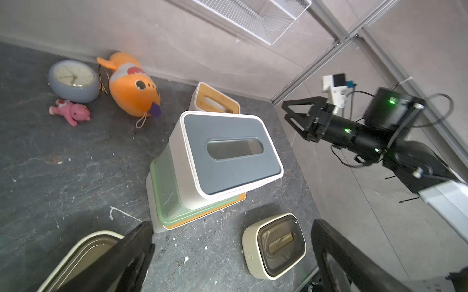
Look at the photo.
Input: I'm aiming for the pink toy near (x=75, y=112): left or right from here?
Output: Hmm, left.
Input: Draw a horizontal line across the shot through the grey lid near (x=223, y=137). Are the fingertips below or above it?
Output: In the shot, the fingertips are below the grey lid near (x=223, y=137).
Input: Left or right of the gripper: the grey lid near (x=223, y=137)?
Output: I'd say left.
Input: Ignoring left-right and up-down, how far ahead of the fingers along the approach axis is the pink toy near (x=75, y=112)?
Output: Approximately 27.4 cm.
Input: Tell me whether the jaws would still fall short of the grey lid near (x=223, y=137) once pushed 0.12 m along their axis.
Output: Yes
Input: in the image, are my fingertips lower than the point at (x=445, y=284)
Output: No.
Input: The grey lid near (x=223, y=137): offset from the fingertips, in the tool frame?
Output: Move 1.6 cm left, 2.4 cm down and 16.8 cm forward.
